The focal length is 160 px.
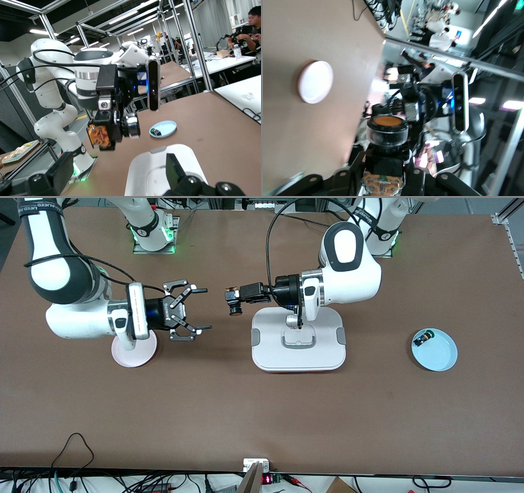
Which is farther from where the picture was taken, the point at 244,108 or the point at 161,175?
the point at 244,108

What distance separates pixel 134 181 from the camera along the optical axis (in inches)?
19.84

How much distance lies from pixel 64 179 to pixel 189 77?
2.262m

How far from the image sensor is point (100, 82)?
31.0 cm

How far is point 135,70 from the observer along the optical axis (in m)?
0.339

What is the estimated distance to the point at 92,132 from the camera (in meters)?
0.256

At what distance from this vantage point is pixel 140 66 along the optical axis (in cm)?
34.1

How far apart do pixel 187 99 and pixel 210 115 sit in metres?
0.407

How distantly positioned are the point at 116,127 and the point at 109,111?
31 mm

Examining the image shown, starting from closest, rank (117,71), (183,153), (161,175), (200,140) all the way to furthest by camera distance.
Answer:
1. (117,71)
2. (161,175)
3. (183,153)
4. (200,140)

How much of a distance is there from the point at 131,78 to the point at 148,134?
0.795m

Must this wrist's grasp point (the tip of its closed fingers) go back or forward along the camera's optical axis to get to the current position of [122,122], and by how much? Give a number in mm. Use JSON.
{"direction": "forward", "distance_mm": 104}

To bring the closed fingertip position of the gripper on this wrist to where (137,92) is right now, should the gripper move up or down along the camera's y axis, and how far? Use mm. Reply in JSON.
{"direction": "up", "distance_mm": 73}

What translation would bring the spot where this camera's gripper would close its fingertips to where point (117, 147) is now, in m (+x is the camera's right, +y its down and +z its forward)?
(-0.084, 0.272, 0.913)

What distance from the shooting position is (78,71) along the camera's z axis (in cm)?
37.6

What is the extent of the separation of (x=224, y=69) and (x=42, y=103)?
86.28 inches

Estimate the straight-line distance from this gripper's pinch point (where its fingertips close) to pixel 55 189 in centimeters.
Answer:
6.7

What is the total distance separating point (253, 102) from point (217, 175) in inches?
24.27

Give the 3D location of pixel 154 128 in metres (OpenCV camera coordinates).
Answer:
(0.161, 0.206, 1.094)

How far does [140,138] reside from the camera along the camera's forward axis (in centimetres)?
106.6

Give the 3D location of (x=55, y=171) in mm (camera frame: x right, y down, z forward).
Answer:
(-56, 54, 116)

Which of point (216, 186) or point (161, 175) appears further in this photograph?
point (161, 175)

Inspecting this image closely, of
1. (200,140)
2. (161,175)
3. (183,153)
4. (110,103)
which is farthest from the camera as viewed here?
(200,140)

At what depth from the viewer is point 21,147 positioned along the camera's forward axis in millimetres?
1701

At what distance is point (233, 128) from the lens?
809 mm

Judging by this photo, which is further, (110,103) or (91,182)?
(91,182)

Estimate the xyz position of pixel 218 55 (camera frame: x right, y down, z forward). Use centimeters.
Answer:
(153.9, -76.3, 278.8)
